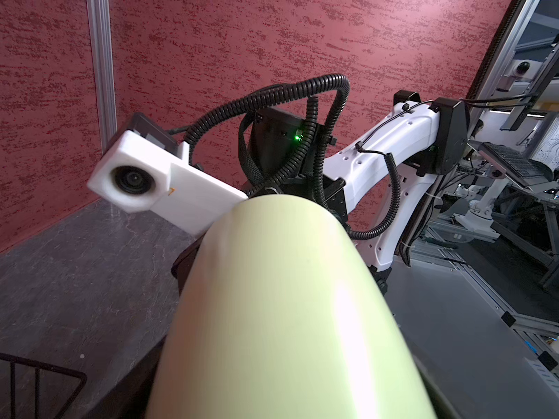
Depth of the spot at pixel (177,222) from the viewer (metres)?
0.162 meters
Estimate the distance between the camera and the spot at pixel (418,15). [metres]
0.581 meters
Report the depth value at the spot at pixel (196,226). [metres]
0.166 meters
